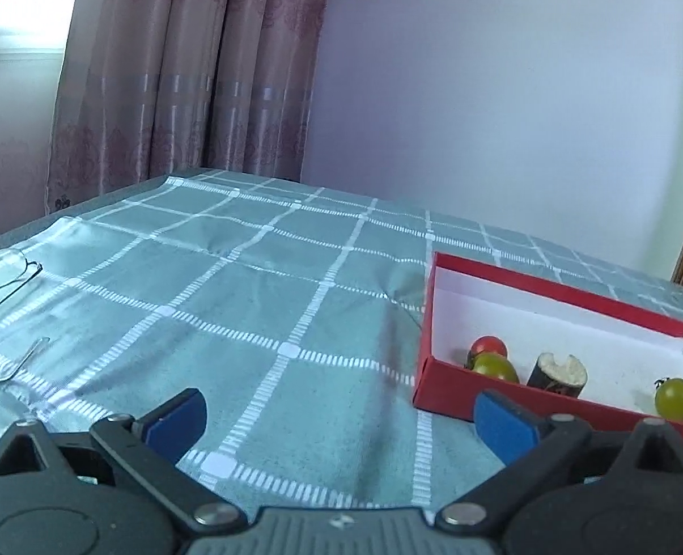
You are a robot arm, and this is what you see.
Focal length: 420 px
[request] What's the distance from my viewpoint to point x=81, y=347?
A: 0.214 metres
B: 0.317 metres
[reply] A
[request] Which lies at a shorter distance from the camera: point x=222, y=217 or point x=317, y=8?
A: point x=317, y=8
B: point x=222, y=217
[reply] B
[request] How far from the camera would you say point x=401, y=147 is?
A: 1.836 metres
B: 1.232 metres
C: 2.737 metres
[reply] B
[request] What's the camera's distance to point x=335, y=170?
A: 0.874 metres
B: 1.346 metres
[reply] B
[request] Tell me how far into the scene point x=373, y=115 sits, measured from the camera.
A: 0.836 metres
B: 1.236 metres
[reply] B
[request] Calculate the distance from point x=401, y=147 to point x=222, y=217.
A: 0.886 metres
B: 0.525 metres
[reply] A
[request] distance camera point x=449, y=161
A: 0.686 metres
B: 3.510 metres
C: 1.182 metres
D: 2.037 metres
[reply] C
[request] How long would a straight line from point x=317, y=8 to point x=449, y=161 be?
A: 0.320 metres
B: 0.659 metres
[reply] B
